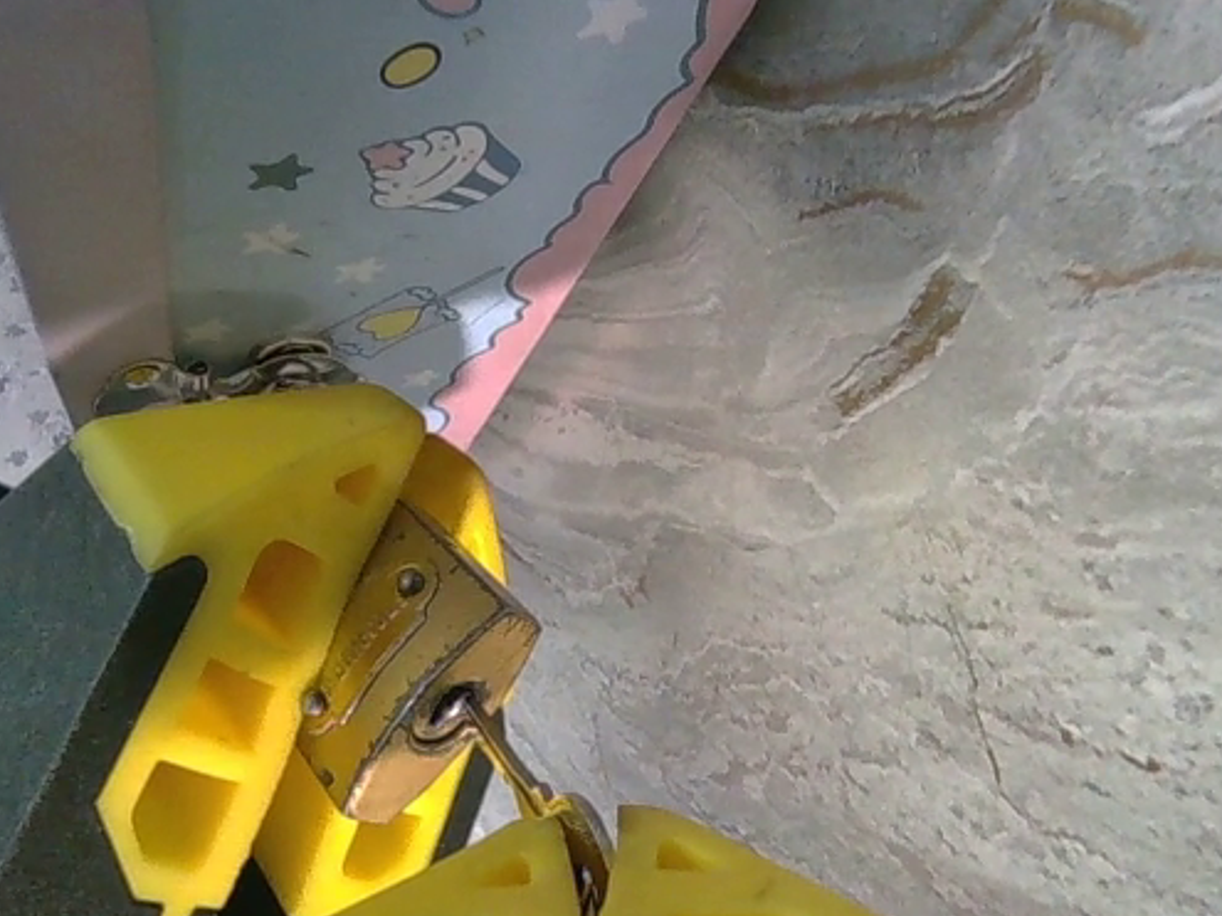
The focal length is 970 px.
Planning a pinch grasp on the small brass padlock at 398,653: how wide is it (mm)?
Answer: 20 mm, roughly.
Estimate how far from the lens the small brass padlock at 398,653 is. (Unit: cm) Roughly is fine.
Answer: It's about 11 cm away.
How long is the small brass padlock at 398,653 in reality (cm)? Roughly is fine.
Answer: Estimated 3 cm.
